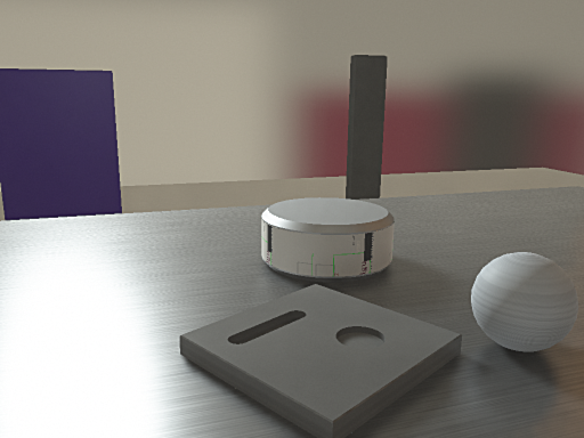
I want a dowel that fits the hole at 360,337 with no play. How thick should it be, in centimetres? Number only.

2.1

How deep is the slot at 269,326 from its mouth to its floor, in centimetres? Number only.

0.5

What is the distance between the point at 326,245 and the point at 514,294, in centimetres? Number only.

11.3

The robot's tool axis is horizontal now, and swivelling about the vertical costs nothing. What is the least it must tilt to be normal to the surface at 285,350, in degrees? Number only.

90

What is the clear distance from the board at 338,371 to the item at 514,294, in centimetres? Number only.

1.0

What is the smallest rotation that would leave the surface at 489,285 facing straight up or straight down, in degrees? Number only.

63

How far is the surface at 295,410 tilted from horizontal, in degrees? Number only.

89

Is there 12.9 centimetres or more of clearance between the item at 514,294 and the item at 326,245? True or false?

false

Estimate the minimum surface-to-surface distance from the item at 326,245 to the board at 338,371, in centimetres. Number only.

2.2

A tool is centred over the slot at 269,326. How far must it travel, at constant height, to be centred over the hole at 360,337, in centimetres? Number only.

4.0

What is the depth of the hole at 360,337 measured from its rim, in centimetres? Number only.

0.3

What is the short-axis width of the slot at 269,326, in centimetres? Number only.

0.9

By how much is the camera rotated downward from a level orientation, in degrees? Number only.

14

